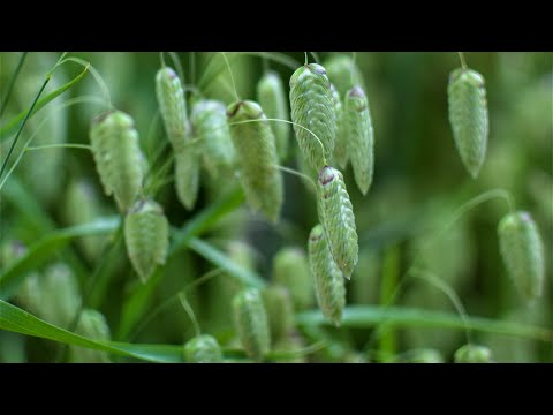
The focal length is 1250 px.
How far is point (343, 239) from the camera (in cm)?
14.3
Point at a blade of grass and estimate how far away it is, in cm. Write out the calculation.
Pixel: (175, 248)
Opposite edges: (115, 337), (237, 189)
Apparent size = sqrt((237 - 115)^2 + (337 - 189)^2) = 192 px
Actual size: about 2.8 cm
Depth = focal length * actual size / apparent size = 1250 * 2.8 / 192 = 18.2 cm
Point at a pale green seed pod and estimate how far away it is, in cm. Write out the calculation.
Pixel: (256, 158)
Opposite edges: (242, 102), (274, 221)
Apparent size = sqrt((274 - 242)^2 + (221 - 102)^2) = 123 px
Actual size: about 1.6 cm
Depth = focal length * actual size / apparent size = 1250 * 1.6 / 123 = 16.3 cm
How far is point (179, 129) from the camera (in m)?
0.159
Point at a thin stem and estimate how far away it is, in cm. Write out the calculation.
Pixel: (448, 294)
Opposite edges: (418, 269), (471, 342)
Apparent size = sqrt((471 - 418)^2 + (342 - 269)^2) = 90 px
Actual size: about 1.3 cm
Depth = focal length * actual size / apparent size = 1250 * 1.3 / 90 = 18.1 cm
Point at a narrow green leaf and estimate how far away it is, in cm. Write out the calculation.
Pixel: (225, 263)
Opposite edges: (189, 241), (263, 286)
Apparent size = sqrt((263 - 189)^2 + (286 - 241)^2) = 87 px
Actual size: about 1.4 cm
Depth = focal length * actual size / apparent size = 1250 * 1.4 / 87 = 20.1 cm
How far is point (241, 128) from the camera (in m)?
0.158
